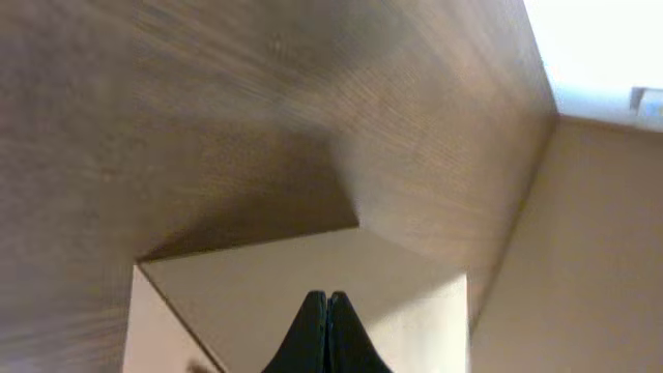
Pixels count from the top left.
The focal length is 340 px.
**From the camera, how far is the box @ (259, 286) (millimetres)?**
approx. 179 millimetres

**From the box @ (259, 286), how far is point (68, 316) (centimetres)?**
approx. 8.9 centimetres

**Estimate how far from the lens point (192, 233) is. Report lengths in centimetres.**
approx. 19.2 centimetres

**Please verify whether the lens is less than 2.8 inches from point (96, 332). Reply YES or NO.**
NO

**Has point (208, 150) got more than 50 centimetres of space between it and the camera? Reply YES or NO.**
NO

